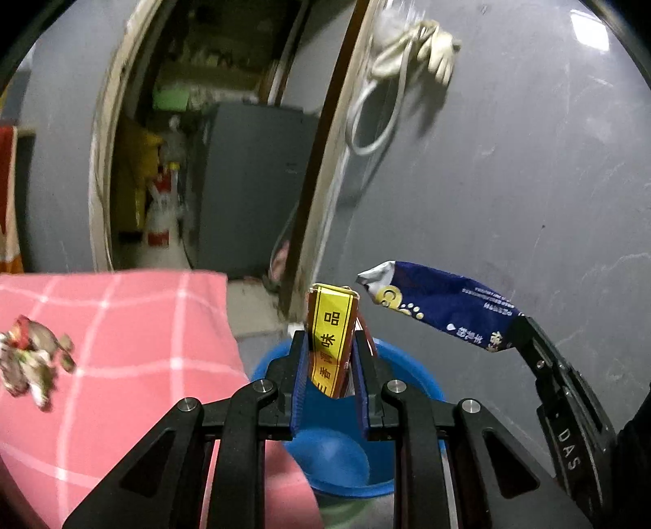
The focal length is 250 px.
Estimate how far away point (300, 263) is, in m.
0.939
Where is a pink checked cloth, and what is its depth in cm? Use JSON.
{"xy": [122, 346], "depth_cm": 16.7}
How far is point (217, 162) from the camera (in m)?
0.854
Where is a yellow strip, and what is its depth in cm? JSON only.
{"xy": [332, 338], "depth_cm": 11.3}
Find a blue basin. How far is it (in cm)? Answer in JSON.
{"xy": [346, 460], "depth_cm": 42.1}
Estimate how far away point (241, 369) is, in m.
0.207
